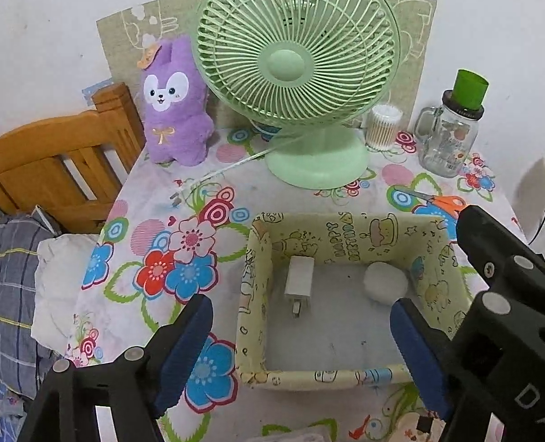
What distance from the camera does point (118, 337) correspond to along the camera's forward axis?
0.292 m

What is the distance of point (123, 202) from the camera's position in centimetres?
43.3

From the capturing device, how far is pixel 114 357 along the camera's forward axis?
0.901 ft

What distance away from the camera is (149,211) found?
414 millimetres

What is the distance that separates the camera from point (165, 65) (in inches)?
15.05

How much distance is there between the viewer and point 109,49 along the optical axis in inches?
15.14

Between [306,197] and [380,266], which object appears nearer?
[380,266]

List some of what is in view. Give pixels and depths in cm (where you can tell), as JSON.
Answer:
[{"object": "yellow cartoon-printed box", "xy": [258, 270], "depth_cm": 24.9}, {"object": "white charger plug", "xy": [298, 277], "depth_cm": 27.9}, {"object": "round white puck", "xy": [385, 284], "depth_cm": 28.3}, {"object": "wooden bed", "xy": [47, 166]}, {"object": "green desk fan", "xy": [296, 76], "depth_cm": 23.7}]

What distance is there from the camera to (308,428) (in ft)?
0.715

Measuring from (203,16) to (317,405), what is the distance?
0.407 m

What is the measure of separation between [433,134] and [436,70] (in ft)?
0.488

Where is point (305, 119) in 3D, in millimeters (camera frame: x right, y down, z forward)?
(36, -115, 299)

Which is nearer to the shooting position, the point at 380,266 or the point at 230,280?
the point at 380,266

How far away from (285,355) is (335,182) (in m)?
0.259

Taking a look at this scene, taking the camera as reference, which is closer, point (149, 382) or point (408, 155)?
point (149, 382)

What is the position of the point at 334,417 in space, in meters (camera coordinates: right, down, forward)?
(0.058, 0.199, 0.224)

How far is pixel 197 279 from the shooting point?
1.104 feet

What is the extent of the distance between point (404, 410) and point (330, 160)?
361 millimetres
